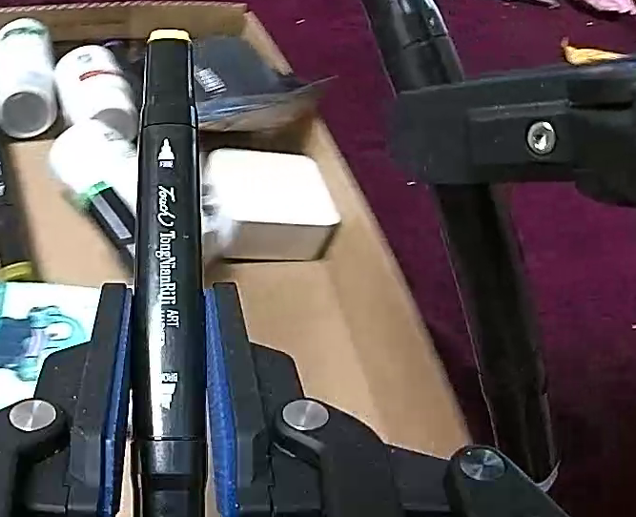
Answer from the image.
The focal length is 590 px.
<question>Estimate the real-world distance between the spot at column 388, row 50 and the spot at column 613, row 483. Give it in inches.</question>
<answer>8.4 in</answer>
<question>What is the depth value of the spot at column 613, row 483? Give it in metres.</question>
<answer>That's 0.222 m.</answer>
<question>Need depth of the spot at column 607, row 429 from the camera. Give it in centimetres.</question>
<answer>It's about 24.0 cm away.</answer>
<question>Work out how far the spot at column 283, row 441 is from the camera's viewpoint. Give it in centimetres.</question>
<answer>That's 8.3 cm.</answer>
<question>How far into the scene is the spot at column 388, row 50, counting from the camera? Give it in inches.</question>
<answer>Depth: 4.6 in.</answer>
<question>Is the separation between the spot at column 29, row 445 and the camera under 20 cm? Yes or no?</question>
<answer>yes</answer>
